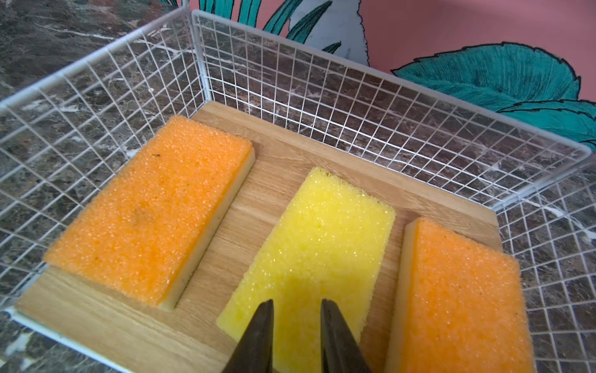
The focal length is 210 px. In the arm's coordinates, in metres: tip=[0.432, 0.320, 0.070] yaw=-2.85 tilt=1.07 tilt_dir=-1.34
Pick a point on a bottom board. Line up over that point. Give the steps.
Bottom board: pixel (150, 339)
Spot straight below the gripper: (289, 317)
Gap right in the image: about -0.074 m
Gap up in the image: about -0.008 m
Image right, in the arm's axes = (cos(yaw), sin(yaw)) = (cos(-2.85), sin(-2.85)) = (-0.958, -0.287)
Image up, in the arm's axes = (-sin(yaw), cos(yaw)) = (0.287, -0.958)
Move = gap right * image right + gap up * image up = -0.074 * (-0.958, -0.287) + (-0.008) * (0.287, -0.958) = (0.069, 0.029) m
Target = tip + move = (0.432, 0.320) + (0.069, 0.029) = (0.501, 0.349) m
Length of the move = sqrt(0.069^2 + 0.029^2) = 0.075 m
Lined up to begin with (within 0.02 m)? 0.075 >= 0.02, so no
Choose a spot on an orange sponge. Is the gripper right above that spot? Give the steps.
Orange sponge: pixel (135, 242)
Spot straight below the gripper: (289, 317)
Gap right in the image: about -0.088 m
Gap up in the image: about 0.035 m
Image right, in the arm's axes = (cos(yaw), sin(yaw)) = (cos(-2.85), sin(-2.85)) = (-0.958, -0.287)
Image up, in the arm's axes = (-sin(yaw), cos(yaw)) = (0.287, -0.958)
Move = gap right * image right + gap up * image up = -0.088 * (-0.958, -0.287) + 0.035 * (0.287, -0.958) = (0.094, -0.008) m
Target = tip + move = (0.432, 0.320) + (0.094, -0.008) = (0.526, 0.312) m
Length of the move = sqrt(0.094^2 + (-0.008)^2) = 0.094 m
Lined up (within 0.02 m)? 0.094 >= 0.02, so no
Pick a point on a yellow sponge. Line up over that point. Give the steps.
Yellow sponge: pixel (319, 257)
Spot straight below the gripper: (289, 317)
Gap right in the image: about 0.018 m
Gap up in the image: about 0.030 m
Image right, in the arm's axes = (cos(yaw), sin(yaw)) = (cos(-2.85), sin(-2.85)) = (-0.958, -0.287)
Image up, in the arm's axes = (-sin(yaw), cos(yaw)) = (0.287, -0.958)
Move = gap right * image right + gap up * image up = 0.018 * (-0.958, -0.287) + 0.030 * (0.287, -0.958) = (-0.009, -0.034) m
Target = tip + move = (0.432, 0.320) + (-0.009, -0.034) = (0.423, 0.286) m
Length of the move = sqrt((-0.009)^2 + (-0.034)^2) = 0.035 m
Lined up to begin with (within 0.02 m)? 0.035 >= 0.02, so no
